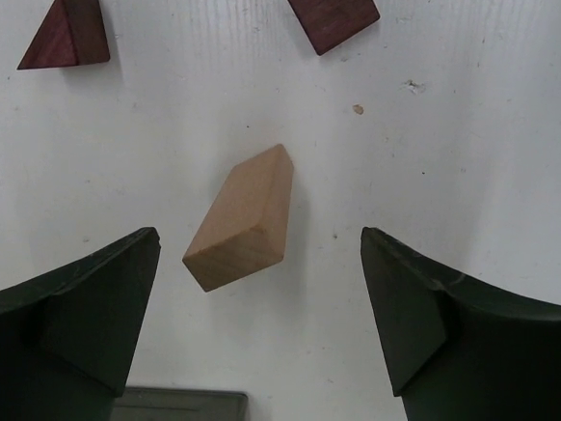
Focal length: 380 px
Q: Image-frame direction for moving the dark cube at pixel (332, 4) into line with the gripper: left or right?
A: Left.
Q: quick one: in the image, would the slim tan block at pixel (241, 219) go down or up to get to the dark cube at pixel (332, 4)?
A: Up.
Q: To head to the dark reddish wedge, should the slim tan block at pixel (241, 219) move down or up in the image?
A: Up.
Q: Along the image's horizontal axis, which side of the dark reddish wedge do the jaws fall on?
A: Right.
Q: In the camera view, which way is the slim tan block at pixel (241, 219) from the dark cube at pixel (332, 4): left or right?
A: Left.
